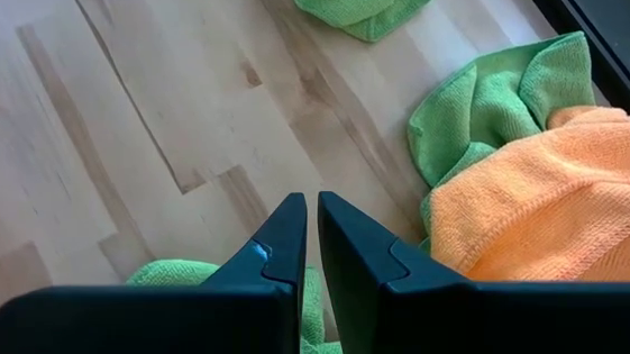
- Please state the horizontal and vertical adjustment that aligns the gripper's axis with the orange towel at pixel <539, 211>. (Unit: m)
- Right by 0.134 meters, down by 0.049 meters
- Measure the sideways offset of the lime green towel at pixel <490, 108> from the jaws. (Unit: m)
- Right by 0.145 meters
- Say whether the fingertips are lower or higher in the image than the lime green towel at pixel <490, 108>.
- Lower
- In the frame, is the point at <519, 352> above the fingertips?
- No
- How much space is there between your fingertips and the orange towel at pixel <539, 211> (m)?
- 0.165 meters
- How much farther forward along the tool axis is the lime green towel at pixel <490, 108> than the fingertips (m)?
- 0.172 meters
